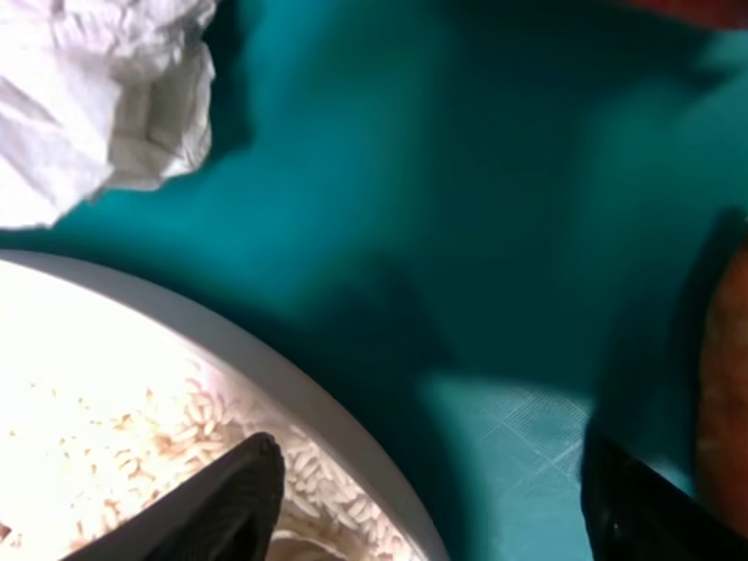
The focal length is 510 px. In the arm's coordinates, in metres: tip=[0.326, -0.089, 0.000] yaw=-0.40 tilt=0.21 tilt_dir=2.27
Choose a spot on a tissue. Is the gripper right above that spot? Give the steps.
Tissue: pixel (75, 77)
Where the gripper would land: (436, 438)
Error right in the picture: about -0.037 m
Error up in the picture: about 0.066 m
Picture right, in the arm's axes = (cos(yaw), sin(yaw)) = (cos(-0.40), sin(-0.40)) = (0.921, -0.389)
Picture up, in the arm's axes = (-sin(yaw), cos(yaw)) = (0.389, 0.921)
Move = error right * picture right + error up * picture up = -0.037 * (0.921, -0.389) + 0.066 * (0.389, 0.921) = (-0.008, 0.075) m
New position = tip + move = (0.326, -0.089) + (-0.008, 0.075) = (0.318, -0.014) m
Distance to move = sqrt((-0.008)^2 + 0.075^2) = 0.075 m
Lined up (within 0.02 m)? 0.075 >= 0.02, so no
